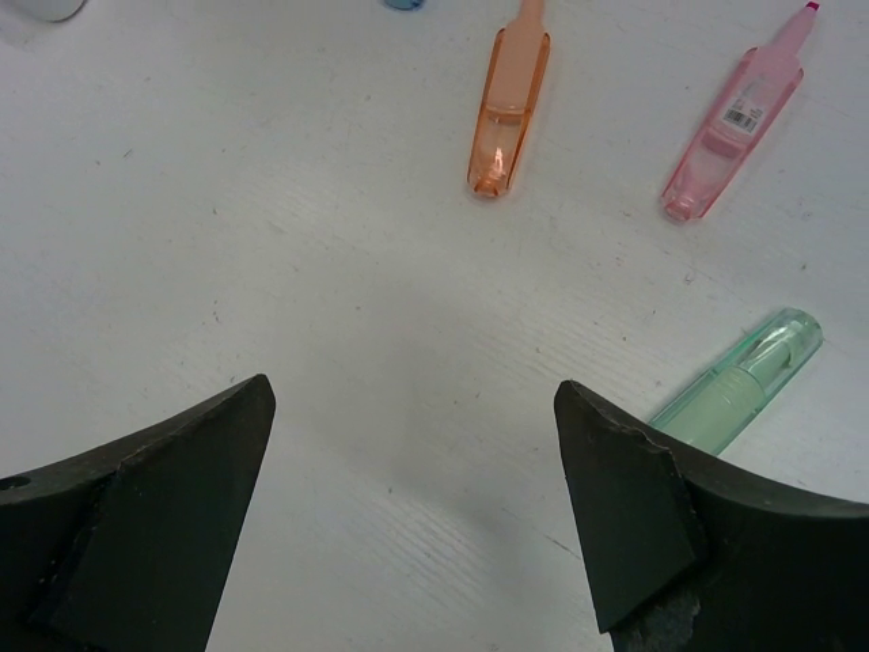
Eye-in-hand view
closest to fingertips between the pink marker at pixel (767, 75) and the orange marker at pixel (520, 53) ... The orange marker
the green marker at pixel (710, 413) lateral offset from jaws ... Right 0.117 metres
